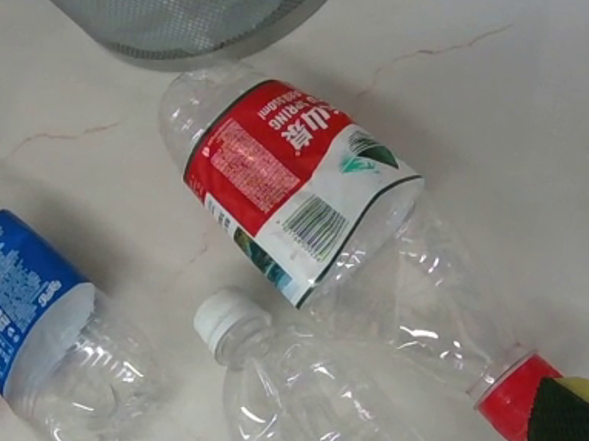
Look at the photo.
With col = int(2 * x / width), which index would the red cap near [506, 406] get, column 0 or column 1?
[A] column 1 [B] column 0
=> A
Would nudging the red label near [257, 155] leftward in the camera's view give it more room from the red cap near [506, 406]?
[A] no [B] yes
=> B
Using top-left origin pixel coordinates, which of the red label near [257, 155] or the white cap near [229, 303] has the minimum vertical coordinate?
[A] the white cap [B] the red label
=> B
